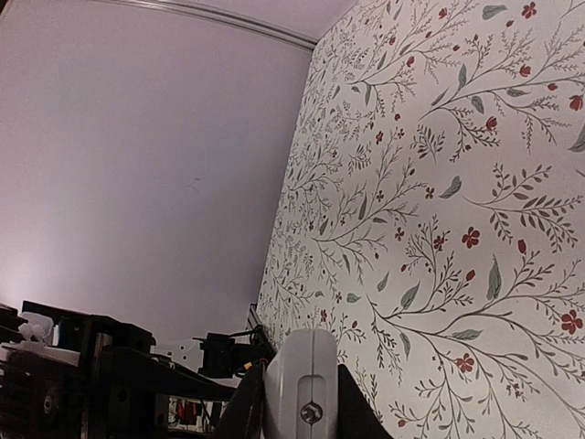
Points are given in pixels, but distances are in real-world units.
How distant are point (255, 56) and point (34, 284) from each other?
0.855 metres

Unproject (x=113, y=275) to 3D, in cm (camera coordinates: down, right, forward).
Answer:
(14.5, -45.6, 69.0)

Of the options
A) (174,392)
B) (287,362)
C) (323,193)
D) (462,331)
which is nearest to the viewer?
(287,362)

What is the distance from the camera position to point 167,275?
73.3 centimetres

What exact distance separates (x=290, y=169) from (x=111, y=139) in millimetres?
445

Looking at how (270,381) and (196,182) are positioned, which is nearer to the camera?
(270,381)

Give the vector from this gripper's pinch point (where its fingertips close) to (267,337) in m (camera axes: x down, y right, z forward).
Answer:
(0.201, -0.059, 0.541)

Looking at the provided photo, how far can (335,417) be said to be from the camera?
0.213 feet

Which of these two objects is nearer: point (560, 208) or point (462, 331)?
point (560, 208)

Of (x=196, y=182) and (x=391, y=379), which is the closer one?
(x=391, y=379)

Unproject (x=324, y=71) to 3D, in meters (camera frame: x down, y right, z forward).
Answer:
(-0.316, 0.066, 0.621)

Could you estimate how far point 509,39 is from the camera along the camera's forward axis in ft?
0.616

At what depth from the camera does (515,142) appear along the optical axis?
185 mm

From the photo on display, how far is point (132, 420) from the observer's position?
13.4cm

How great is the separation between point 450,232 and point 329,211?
0.246m

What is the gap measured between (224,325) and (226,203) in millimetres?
324

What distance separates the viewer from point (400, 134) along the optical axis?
32.9cm

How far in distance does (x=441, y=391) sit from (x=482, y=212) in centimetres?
14.4

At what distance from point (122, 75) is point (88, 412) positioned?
30.23 inches

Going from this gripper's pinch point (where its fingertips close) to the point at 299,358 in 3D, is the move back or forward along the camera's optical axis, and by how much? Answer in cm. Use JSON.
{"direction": "back", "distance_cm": 2.0}

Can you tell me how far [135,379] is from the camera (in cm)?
13.1

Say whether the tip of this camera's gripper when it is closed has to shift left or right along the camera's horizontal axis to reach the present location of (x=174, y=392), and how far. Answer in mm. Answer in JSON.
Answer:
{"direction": "left", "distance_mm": 62}

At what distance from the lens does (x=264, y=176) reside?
2.563 ft

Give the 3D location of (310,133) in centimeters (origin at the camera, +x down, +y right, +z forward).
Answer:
(-17.5, 3.3, 62.7)

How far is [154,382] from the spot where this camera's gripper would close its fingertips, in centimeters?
8.8

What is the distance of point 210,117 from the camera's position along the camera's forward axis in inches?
28.66

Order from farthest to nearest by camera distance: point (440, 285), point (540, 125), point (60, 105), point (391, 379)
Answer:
1. point (60, 105)
2. point (391, 379)
3. point (440, 285)
4. point (540, 125)
